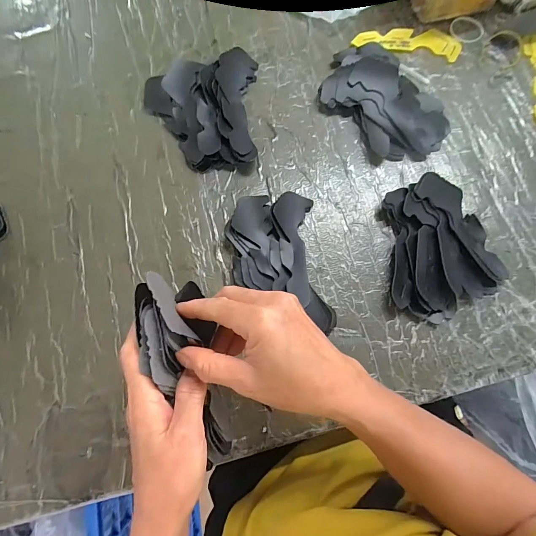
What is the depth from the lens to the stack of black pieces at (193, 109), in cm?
44.0
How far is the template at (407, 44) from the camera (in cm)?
47.6
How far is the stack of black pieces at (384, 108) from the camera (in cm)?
43.8
